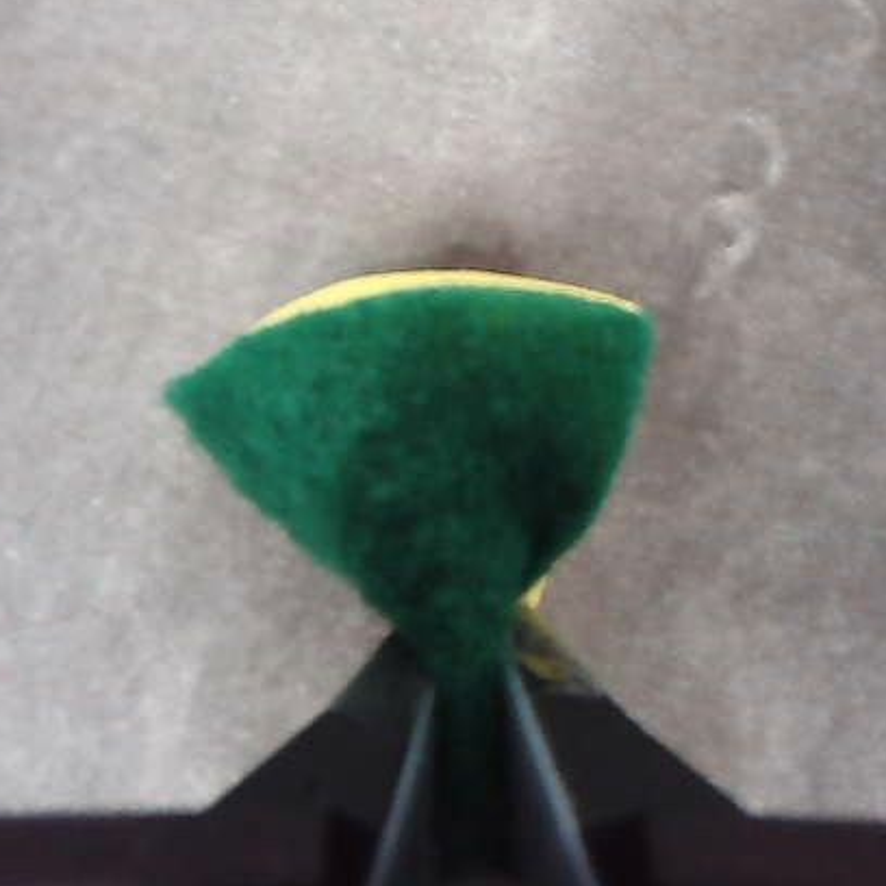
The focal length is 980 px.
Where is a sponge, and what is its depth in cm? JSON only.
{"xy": [424, 422], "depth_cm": 11.5}
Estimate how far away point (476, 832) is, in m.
0.106
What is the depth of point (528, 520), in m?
0.117
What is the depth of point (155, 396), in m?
0.153
